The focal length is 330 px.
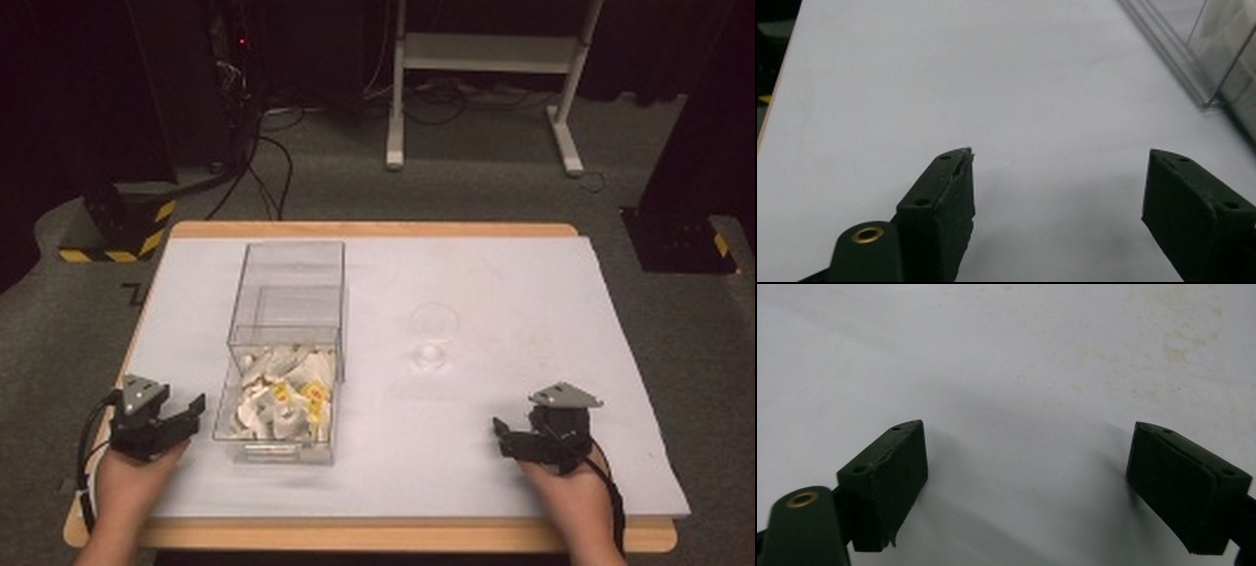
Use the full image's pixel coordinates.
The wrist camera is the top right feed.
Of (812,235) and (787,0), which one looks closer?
(812,235)

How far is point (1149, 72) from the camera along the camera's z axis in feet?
0.534

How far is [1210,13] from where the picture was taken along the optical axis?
0.441 ft

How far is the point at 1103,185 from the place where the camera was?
127 mm

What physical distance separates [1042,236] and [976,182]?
35 mm

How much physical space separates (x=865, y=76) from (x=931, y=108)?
44mm

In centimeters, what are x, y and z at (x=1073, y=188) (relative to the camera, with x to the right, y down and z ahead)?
(2.6, 1.8, 12.7)

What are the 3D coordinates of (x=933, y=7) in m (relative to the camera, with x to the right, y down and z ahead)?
(-0.044, -0.082, 0.209)

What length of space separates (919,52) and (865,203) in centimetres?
9.0

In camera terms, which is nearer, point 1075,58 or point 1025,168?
point 1025,168

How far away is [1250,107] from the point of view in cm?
12.7

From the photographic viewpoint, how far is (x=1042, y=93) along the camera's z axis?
159mm

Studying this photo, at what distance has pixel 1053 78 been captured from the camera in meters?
0.165

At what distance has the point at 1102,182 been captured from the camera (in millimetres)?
128

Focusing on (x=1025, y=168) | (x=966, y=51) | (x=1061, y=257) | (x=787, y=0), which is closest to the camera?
(x=1061, y=257)

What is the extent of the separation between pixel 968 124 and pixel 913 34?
7.7 cm

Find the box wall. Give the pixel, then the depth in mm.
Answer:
(1231,55), 126 mm

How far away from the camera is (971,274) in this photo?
0.110 m
